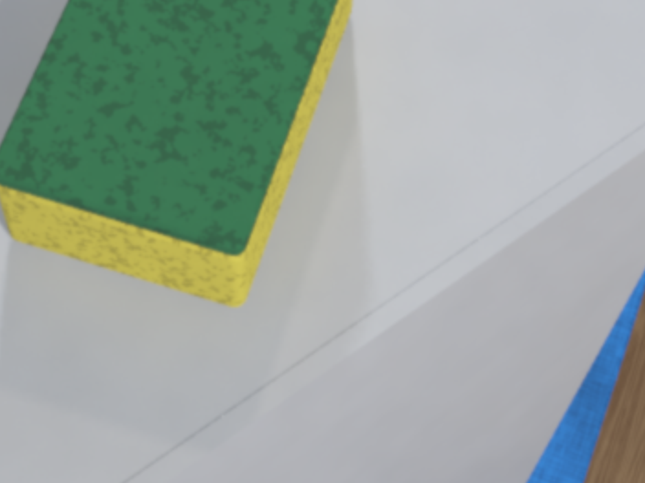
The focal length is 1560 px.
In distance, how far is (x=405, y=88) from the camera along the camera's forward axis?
0.462 metres

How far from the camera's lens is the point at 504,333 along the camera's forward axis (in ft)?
1.729

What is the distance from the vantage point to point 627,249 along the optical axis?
1.799 feet

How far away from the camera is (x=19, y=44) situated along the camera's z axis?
462mm

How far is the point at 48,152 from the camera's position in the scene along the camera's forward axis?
0.401 m

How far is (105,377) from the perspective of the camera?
0.418 meters
